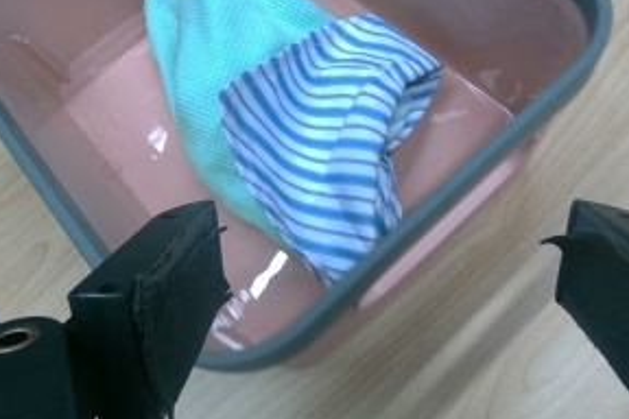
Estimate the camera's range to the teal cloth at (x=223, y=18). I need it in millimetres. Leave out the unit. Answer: 235
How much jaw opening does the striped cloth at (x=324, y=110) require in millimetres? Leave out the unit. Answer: 109
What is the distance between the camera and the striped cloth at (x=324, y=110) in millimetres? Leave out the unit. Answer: 213
